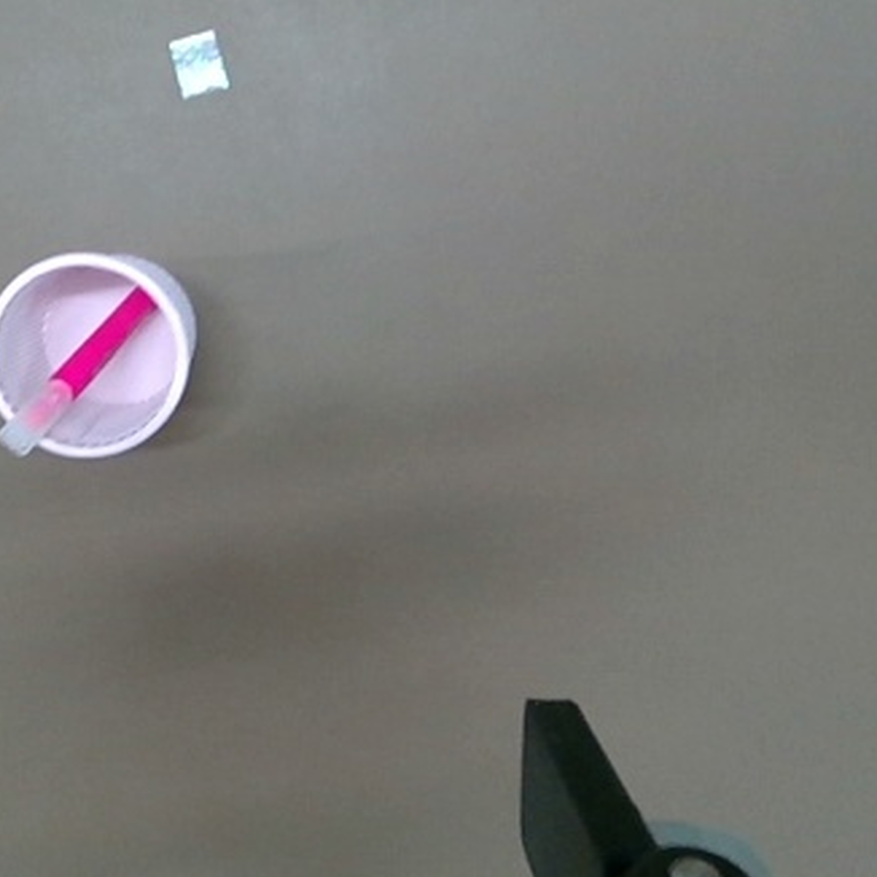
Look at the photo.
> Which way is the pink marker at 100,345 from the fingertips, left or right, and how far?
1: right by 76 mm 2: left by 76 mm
2
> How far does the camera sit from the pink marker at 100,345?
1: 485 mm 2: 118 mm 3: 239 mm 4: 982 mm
1
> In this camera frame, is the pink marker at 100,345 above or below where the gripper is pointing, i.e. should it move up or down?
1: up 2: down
1
